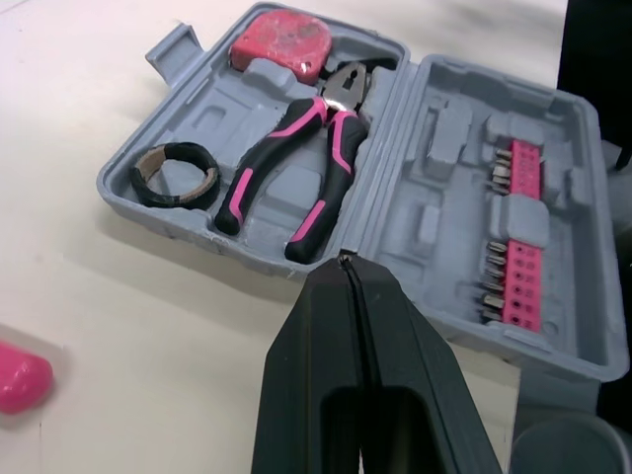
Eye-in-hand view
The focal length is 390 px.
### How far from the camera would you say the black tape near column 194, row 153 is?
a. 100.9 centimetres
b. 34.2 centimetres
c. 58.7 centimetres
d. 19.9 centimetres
d

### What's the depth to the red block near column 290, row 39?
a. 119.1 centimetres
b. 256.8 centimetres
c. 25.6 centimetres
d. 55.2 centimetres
c

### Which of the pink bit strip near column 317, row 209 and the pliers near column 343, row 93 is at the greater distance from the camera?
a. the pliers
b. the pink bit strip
a

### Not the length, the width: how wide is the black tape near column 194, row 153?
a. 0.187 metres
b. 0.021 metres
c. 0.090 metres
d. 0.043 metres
d

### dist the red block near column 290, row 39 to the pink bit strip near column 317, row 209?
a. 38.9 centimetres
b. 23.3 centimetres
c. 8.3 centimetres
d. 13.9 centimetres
d

